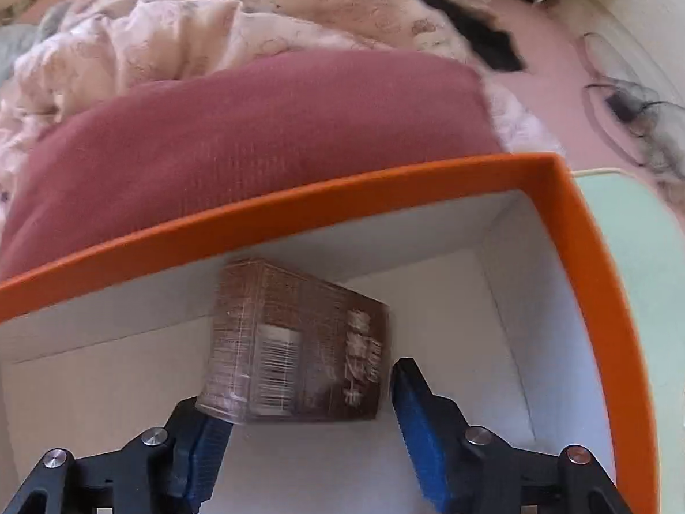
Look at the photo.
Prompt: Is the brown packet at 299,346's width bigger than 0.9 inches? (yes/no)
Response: yes

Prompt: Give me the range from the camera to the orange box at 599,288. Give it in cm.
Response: 7.2 centimeters

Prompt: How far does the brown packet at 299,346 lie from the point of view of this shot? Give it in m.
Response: 0.086 meters

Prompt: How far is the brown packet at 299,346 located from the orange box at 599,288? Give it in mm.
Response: 82 millimeters

